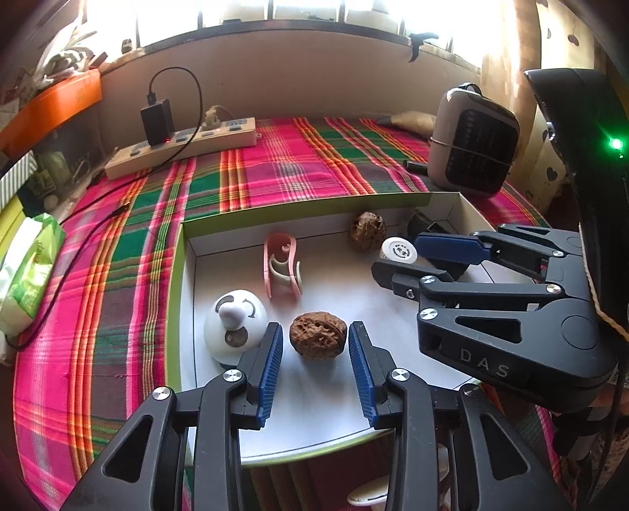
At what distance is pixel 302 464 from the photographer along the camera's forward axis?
9.2cm

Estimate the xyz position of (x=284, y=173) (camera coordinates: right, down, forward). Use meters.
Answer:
(-0.033, -0.104, 0.254)

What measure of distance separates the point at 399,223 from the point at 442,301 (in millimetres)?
118

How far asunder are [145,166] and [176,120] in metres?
0.180

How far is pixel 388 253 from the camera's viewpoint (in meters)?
0.158

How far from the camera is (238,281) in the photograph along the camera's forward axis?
0.159m

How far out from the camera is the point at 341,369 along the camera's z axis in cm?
12.6

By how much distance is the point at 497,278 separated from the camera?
166 mm

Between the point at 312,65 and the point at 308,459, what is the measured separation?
1.827 feet

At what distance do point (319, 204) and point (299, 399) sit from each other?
126mm

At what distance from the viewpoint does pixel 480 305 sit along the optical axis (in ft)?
0.278

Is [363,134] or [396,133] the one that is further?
[396,133]

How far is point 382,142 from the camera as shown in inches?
13.79

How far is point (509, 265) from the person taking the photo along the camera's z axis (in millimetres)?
114

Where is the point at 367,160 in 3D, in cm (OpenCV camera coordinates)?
(7.1, -14.2, 29.5)

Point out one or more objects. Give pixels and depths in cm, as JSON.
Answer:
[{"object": "green-rimmed white box", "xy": [178, 275], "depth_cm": 12.6}, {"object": "small heater", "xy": [472, 155], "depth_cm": 21.4}, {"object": "charger", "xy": [157, 123], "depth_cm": 25.2}, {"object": "walnut", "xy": [317, 334], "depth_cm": 11.4}, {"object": "white dome toy", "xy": [235, 322], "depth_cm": 11.4}, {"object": "pink clip", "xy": [281, 267], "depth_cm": 15.2}]

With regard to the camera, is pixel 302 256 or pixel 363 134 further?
pixel 363 134
